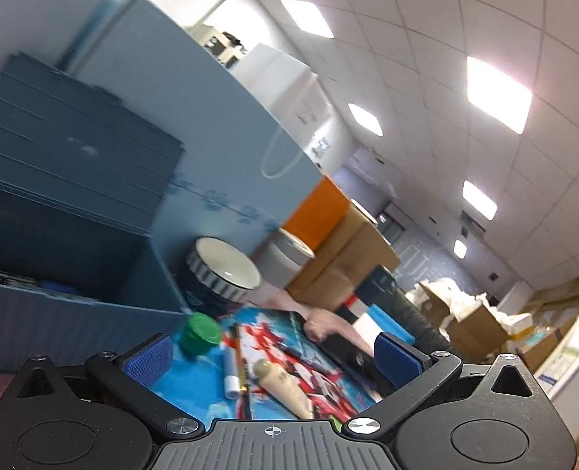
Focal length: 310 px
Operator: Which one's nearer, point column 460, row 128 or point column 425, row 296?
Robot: point column 425, row 296
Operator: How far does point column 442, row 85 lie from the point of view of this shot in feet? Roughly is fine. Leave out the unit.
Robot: 8
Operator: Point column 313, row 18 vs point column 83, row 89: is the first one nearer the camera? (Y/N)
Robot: N.
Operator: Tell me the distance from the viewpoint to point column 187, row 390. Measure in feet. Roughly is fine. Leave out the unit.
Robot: 1
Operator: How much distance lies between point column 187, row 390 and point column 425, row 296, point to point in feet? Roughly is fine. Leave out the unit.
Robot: 7
